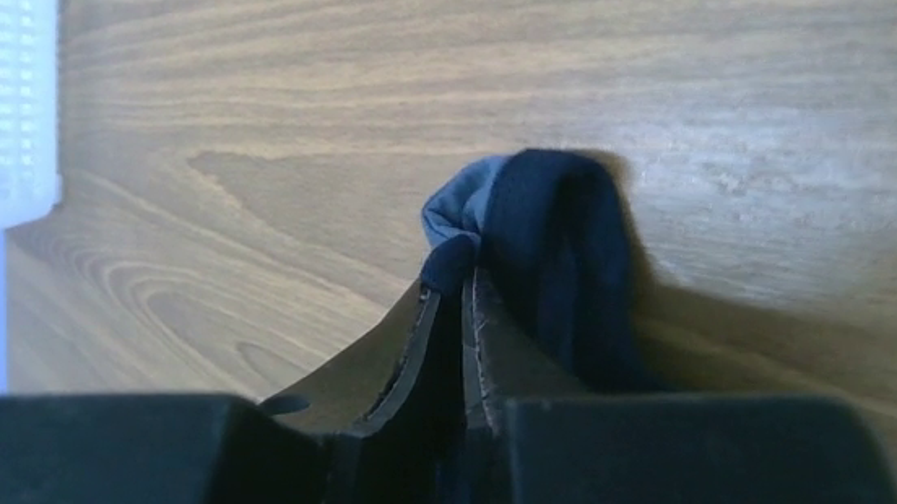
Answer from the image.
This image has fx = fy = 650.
Tell me the gap between the fingertips and the basket @ 4,0. A rough figure will do. Reply in plain English. The Euclidean distance from the gripper fingertips to the basket @ 4,0 is 385 mm.
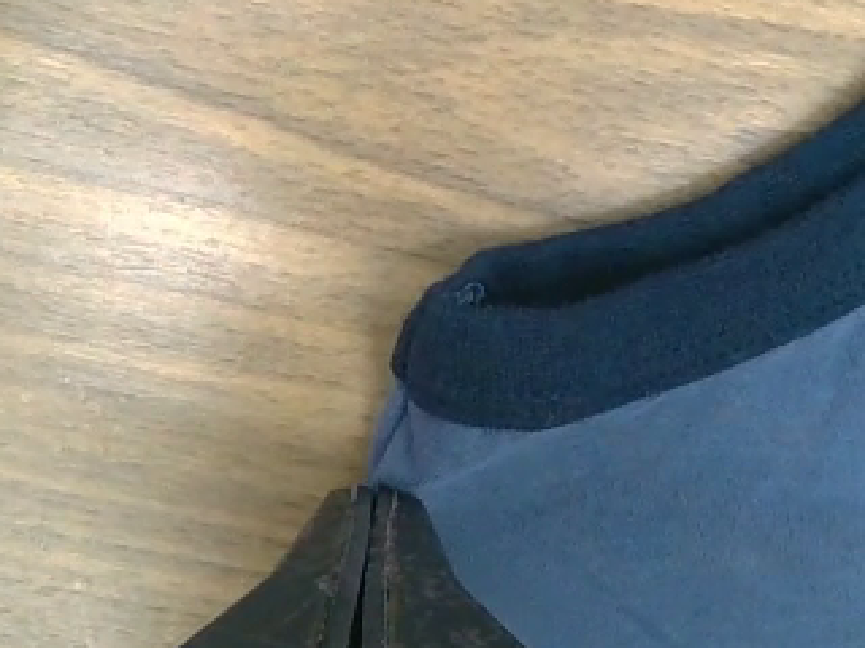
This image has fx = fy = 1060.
Tell me the gap between the fingertips and the blue cloth @ 844,463. A rough figure will do. Reply in plain English. The Euclidean distance from the gripper fingertips to the blue cloth @ 844,463 is 70 mm.
